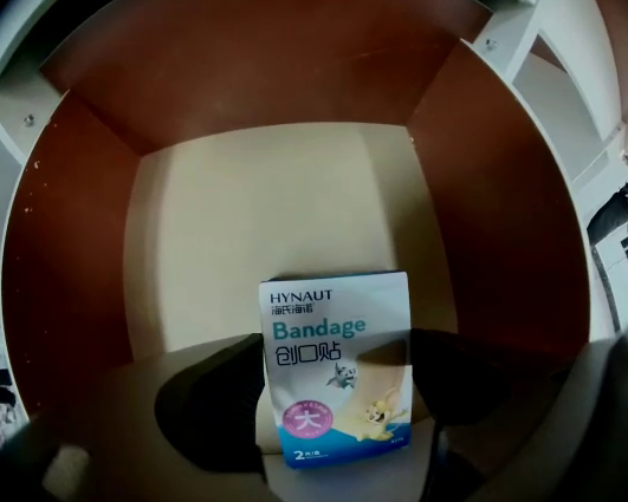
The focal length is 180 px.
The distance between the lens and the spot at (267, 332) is 0.101 m.
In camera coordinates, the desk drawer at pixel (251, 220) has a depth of 0.125 m.
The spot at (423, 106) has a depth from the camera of 0.118 m.
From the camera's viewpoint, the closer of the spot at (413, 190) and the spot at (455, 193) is the spot at (455, 193).
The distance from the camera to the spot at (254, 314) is 0.113 m.
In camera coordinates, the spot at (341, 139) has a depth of 0.139 m.
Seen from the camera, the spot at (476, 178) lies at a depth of 0.090 m.
